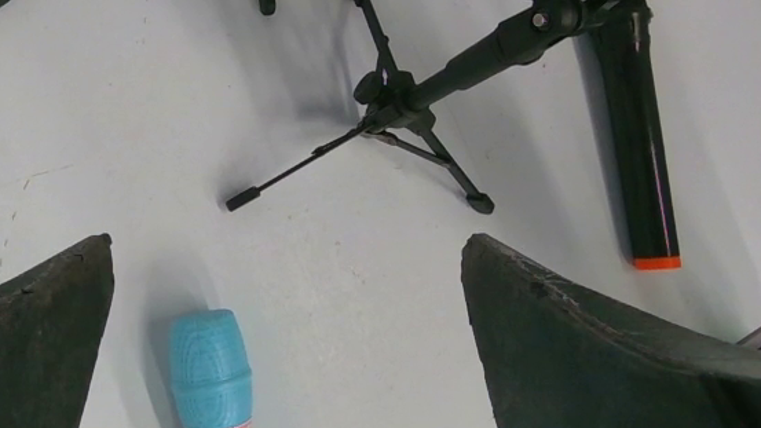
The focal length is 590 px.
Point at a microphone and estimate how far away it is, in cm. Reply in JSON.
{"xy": [209, 358], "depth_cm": 31.8}
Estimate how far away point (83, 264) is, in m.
0.13
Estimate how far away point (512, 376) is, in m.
0.11
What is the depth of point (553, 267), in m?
0.46
